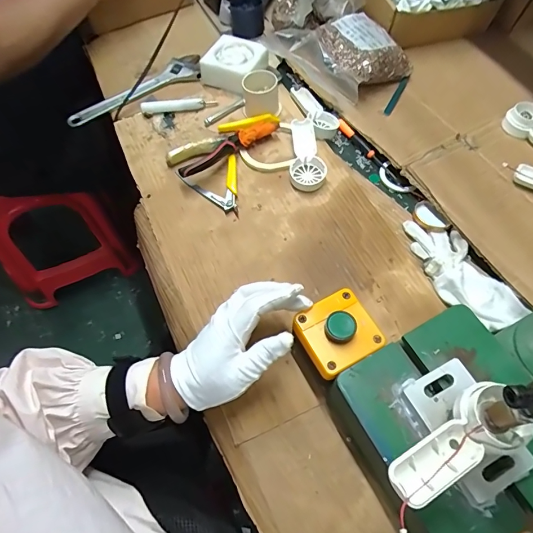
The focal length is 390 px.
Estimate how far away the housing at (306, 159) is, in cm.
53.4
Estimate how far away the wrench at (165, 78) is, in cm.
60.4
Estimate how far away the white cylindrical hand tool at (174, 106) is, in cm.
58.8
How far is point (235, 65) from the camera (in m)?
0.59
